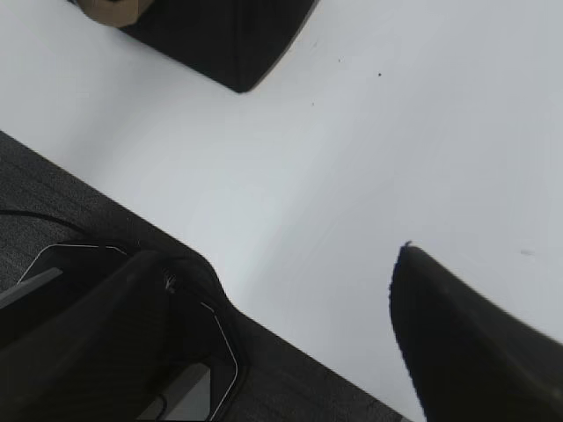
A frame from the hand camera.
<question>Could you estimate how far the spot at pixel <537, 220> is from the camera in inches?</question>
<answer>15.5 in.</answer>
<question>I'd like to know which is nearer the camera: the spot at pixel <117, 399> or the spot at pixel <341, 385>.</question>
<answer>The spot at pixel <117, 399>.</answer>
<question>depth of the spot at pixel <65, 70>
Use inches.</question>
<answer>17.2 in.</answer>
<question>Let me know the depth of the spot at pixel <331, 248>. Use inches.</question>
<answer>15.6 in.</answer>
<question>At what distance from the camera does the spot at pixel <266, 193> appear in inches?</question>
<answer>16.0 in.</answer>
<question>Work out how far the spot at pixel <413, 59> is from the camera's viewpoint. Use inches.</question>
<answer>16.8 in.</answer>
